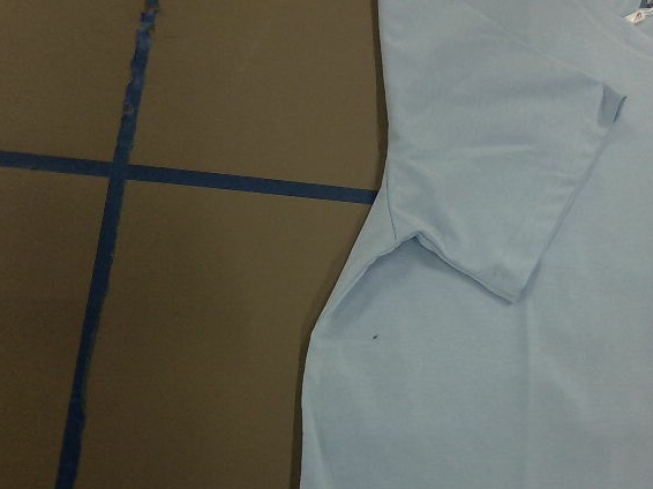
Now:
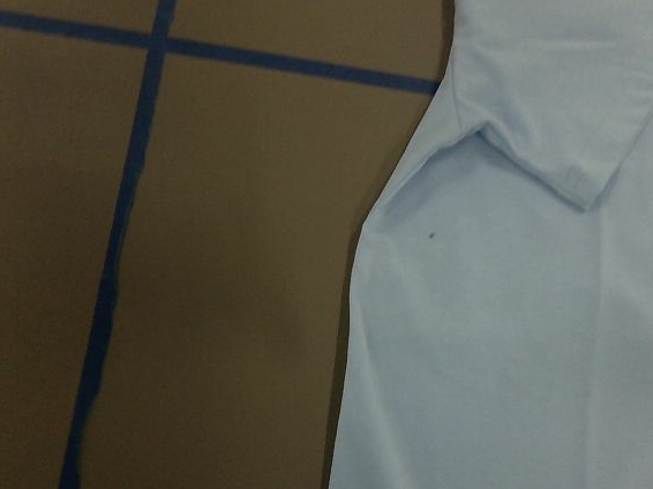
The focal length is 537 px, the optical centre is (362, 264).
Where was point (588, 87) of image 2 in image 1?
[510, 189]
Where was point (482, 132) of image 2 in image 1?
[416, 237]
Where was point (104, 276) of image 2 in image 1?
[72, 397]
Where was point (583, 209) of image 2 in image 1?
[510, 302]
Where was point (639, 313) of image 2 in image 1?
[565, 394]
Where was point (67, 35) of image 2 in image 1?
[31, 170]
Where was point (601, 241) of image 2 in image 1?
[528, 330]
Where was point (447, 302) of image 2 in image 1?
[391, 398]
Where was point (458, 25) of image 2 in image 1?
[391, 141]
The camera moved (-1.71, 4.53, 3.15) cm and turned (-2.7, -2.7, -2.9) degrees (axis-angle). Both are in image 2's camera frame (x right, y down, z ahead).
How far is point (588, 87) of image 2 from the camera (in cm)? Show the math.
In image 1: (510, 189)
Lens distortion: small
Without the rotation = (510, 189) rotated by (2.7, 2.7, 2.9) degrees = (543, 170)
Parallax in y = 170 - 87 = 83 px
Pixels from centre = 170 - 264 = -94 px
Depth = (focal length · move down - pixels from centre · move ahead) / parallax = (537 · 4.53 - (-94) · 3.15) / 83 = (2432.61 - (-296.1)) / 83 = 2728.71 / 83 = 32.9 cm
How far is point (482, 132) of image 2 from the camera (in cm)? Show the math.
In image 1: (416, 237)
Lens distortion: small
Without the rotation = (416, 237) rotated by (2.7, 2.7, 2.9) degrees = (444, 215)
Parallax in y = 215 - 132 = 83 px
Pixels from centre = 215 - 264 = -49 px
Depth = (focal length · move down - pixels from centre · move ahead) / parallax = (537 · 4.53 - (-49) · 3.15) / 83 = (2432.61 - (-154.35)) / 83 = 2586.96 / 83 = 31.2 cm
